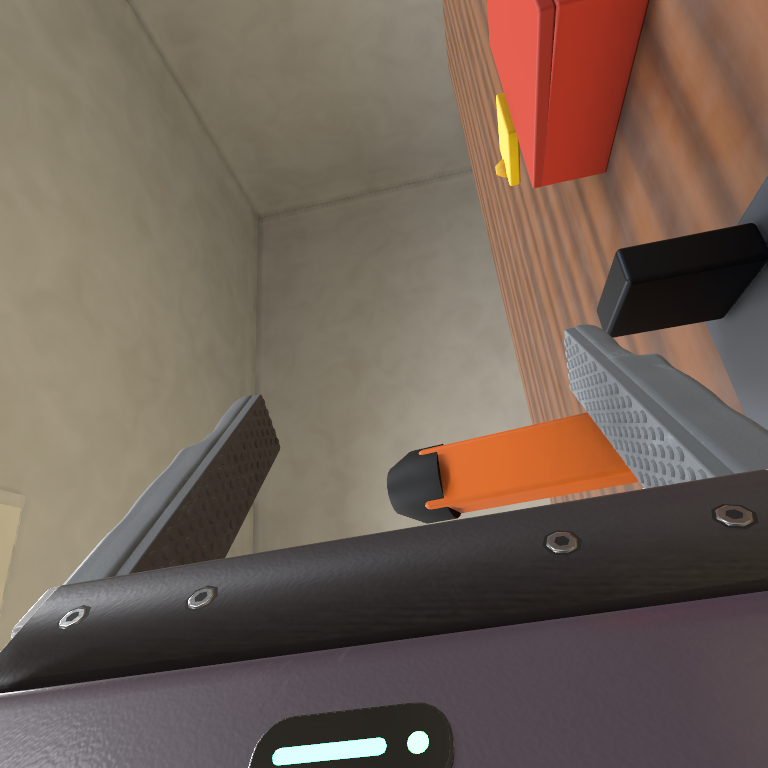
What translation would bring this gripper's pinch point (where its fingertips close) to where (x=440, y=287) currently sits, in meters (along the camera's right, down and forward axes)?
(0.639, -1.113, 5.619)

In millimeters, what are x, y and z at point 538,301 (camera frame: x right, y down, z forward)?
(223, -119, 729)

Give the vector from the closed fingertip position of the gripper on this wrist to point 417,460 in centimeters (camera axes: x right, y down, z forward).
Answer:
(0.1, 2.5, -0.1)

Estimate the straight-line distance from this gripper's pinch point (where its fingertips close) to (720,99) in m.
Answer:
0.19

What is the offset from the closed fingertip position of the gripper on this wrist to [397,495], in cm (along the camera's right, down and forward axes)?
(-0.6, 3.8, 0.0)

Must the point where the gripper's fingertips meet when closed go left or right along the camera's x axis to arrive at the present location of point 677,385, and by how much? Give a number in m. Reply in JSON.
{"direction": "right", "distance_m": 0.057}

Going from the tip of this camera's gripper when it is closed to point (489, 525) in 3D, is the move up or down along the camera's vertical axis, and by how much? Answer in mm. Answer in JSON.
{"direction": "down", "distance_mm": 17}

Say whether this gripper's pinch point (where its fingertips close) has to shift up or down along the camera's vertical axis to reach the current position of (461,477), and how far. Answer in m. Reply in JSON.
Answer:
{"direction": "down", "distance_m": 0.030}

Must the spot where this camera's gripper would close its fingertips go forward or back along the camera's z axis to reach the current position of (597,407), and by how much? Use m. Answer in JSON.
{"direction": "back", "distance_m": 0.037}

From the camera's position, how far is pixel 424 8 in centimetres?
468.5

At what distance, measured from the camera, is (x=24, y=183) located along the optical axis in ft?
9.59

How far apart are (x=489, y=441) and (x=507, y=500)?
0.02 meters

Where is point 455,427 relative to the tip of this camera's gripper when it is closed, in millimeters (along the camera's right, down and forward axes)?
(711, 436, 4907)

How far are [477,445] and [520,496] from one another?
0.074ft

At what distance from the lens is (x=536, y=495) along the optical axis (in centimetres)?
17.5

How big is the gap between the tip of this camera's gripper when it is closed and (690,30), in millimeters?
223

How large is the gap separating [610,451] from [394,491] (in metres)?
0.07

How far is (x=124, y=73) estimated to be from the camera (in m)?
4.17

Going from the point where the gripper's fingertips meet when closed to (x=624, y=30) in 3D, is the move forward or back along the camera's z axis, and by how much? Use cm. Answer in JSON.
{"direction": "forward", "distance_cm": 9.7}

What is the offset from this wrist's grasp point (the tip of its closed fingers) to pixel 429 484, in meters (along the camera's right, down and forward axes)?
(0.005, 0.032, -0.007)
